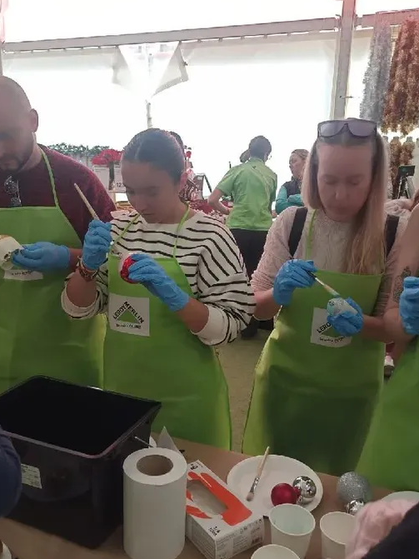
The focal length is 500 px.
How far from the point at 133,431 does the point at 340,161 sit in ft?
3.72

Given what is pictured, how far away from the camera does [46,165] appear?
6.23ft

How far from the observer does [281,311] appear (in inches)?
72.9

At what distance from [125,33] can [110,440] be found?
5357 millimetres

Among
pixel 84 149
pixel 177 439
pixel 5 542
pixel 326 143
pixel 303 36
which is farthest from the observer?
pixel 84 149

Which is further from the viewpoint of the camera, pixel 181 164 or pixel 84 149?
pixel 84 149

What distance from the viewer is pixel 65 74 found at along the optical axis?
6341 mm

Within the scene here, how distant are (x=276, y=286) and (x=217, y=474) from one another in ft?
2.24

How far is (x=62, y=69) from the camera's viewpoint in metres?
6.29

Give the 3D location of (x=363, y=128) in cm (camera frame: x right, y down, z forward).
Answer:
(52, -51, 171)

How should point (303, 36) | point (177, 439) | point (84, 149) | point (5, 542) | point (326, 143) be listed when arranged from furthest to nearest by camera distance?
point (84, 149)
point (303, 36)
point (326, 143)
point (177, 439)
point (5, 542)

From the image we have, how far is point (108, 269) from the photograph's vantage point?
172 cm

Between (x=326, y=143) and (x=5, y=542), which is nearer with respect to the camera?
(x=5, y=542)

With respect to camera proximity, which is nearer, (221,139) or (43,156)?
(43,156)

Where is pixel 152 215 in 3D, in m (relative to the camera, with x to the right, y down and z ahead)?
(-0.19, -0.22, 1.68)

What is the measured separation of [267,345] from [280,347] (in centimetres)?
8

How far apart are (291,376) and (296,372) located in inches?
1.1

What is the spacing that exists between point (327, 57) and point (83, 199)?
467 cm

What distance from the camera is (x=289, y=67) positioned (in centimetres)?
576

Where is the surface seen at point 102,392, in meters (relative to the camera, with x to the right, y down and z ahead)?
(-0.27, 0.29, 1.25)

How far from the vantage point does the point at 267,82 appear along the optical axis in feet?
19.8

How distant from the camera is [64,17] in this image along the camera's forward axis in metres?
5.70

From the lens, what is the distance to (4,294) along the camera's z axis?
6.25ft
